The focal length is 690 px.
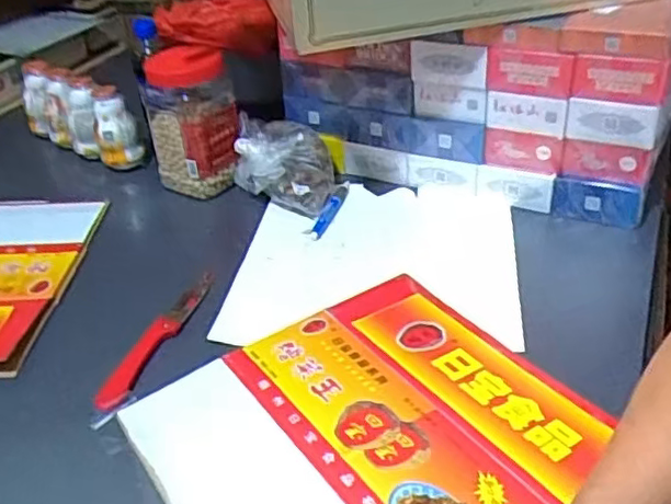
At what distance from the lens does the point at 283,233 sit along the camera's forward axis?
911 mm

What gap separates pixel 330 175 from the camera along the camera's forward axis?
0.840 meters

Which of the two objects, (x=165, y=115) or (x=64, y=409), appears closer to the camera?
(x=64, y=409)

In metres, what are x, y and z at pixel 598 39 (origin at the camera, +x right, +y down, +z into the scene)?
(0.272, -0.219, 0.718)

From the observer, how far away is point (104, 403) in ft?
1.952

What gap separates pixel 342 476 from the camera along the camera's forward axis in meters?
0.507

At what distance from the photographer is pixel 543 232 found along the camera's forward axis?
801mm

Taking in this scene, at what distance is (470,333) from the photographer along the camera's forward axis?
0.641 metres

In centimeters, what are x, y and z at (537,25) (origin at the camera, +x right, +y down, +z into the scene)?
(21.4, -23.9, 73.4)

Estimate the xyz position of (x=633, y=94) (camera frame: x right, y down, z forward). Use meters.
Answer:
(0.303, -0.160, 0.706)

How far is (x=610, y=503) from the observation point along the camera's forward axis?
0.328 meters

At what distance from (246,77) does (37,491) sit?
0.692 m

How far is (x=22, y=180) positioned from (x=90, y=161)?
164mm

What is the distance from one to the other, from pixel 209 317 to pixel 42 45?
5.091 feet

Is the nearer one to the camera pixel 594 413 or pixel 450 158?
pixel 594 413

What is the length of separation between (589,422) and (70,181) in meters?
0.814

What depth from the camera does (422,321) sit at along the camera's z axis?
658mm

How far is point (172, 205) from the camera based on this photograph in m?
0.914

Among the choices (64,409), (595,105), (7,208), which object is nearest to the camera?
(64,409)

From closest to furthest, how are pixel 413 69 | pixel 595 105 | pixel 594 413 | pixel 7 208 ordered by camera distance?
1. pixel 594 413
2. pixel 595 105
3. pixel 413 69
4. pixel 7 208

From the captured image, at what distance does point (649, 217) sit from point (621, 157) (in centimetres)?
8.2

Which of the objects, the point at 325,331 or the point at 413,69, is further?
the point at 413,69

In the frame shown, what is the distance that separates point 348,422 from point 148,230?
0.469m
